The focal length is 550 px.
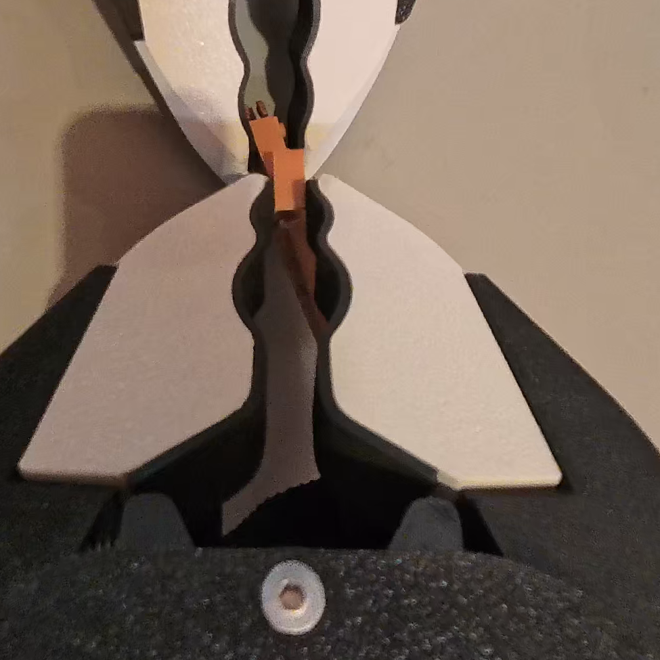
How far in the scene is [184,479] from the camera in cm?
7.2

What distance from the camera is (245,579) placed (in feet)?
0.186

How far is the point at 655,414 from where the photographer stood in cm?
21.4

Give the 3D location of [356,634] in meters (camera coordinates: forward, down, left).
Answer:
(0.055, 0.025, -0.002)

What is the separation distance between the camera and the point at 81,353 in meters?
0.078

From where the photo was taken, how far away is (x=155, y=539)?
62mm

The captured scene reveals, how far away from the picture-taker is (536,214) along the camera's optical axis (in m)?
0.200

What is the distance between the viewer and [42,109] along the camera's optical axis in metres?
0.157

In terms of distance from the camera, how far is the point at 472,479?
7.0 cm

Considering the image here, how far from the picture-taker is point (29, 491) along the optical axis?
0.065 meters

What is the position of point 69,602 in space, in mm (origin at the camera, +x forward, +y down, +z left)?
(54, 23, 24)
